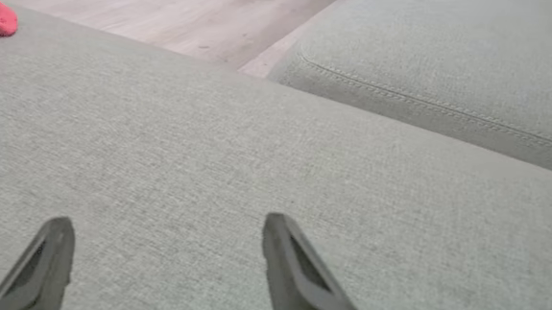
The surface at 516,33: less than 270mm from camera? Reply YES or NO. NO
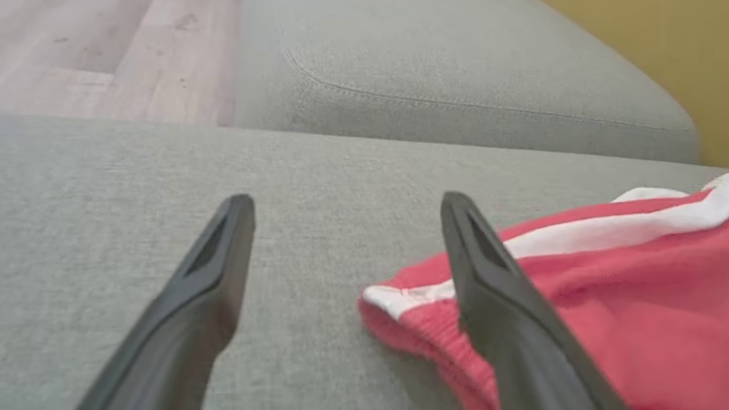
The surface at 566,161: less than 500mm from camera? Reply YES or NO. YES
